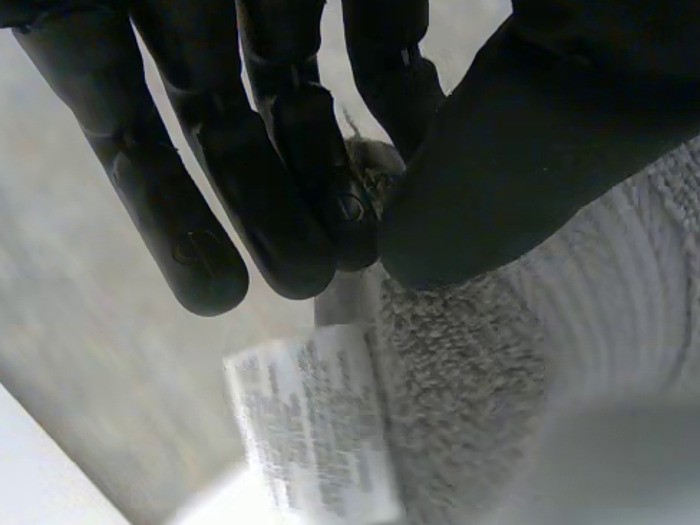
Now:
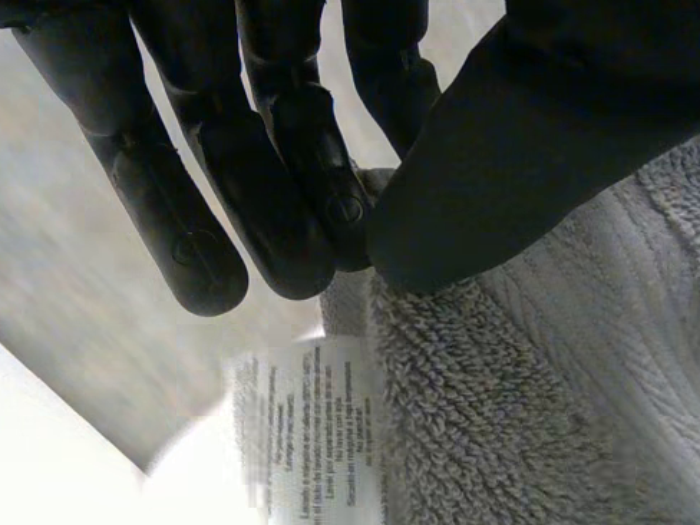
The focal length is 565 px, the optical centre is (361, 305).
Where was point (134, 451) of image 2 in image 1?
[142, 518]
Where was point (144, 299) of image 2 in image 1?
[160, 346]
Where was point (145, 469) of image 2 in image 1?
out of view
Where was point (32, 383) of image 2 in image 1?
[34, 435]
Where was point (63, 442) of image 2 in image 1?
[55, 502]
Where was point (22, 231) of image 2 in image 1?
[38, 271]
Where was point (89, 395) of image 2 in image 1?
[98, 452]
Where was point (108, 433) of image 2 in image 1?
[115, 498]
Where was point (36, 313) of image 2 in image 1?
[47, 359]
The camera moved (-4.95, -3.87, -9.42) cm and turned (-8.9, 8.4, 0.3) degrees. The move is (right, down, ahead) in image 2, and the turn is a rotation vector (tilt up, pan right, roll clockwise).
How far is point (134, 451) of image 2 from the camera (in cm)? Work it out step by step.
In image 1: (142, 518)
Lens distortion: small
With the camera's turn undone = (142, 518) rotated by (8.9, -8.4, -0.3) degrees = (54, 435)
Parallax in x = 54 - 134 = -80 px
Pixels from centre = 54 - 361 = -307 px
Depth = (focal length × move right - pixels from centre × move ahead) / parallax = (565 × (-4.95) - (-307) × (-9.42)) / (-80) = (-2796.75 - 2891.94) / (-80) = -5688.69 / (-80) = 71.1 cm
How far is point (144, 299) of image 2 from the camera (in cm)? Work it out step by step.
In image 1: (160, 346)
Lens distortion: small
With the camera's turn undone = (160, 346) rotated by (8.9, -8.4, -0.3) degrees = (60, 259)
Parallax in x = 60 - 144 = -84 px
Pixels from centre = 60 - 361 = -301 px
Depth = (focal length × move right - pixels from centre × move ahead) / parallax = (565 × (-4.95) - (-301) × (-9.42)) / (-84) = (-2796.75 - 2835.42) / (-84) = -5632.17 / (-84) = 67.0 cm
